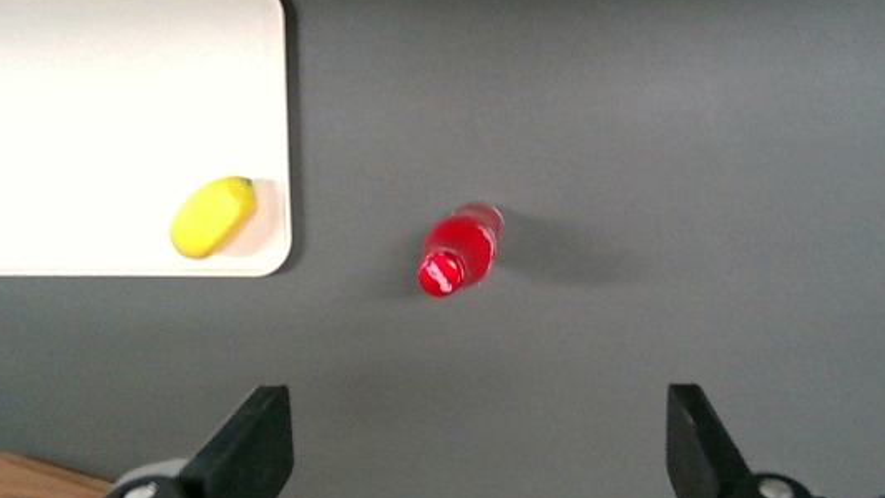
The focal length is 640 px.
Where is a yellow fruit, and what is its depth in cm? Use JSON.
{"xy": [223, 205], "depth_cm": 54.3}
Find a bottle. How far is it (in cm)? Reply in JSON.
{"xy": [462, 243], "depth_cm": 44.3}
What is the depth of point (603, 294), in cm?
57.5
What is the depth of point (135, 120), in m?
0.584
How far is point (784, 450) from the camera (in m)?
0.578
